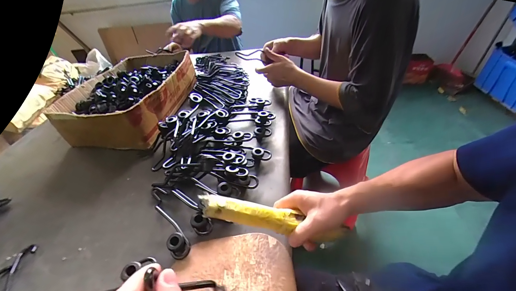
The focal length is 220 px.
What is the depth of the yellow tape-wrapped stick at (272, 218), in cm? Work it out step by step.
Edges: (200, 202), (344, 234)
Physical span ≈ 23.5 cm
Apparent span = √((344 - 200)² + (234 - 202)²) = 148 px
Distance = focal length × physical span / apparent span = 220 × 23.5 / 148 = 34.9 cm
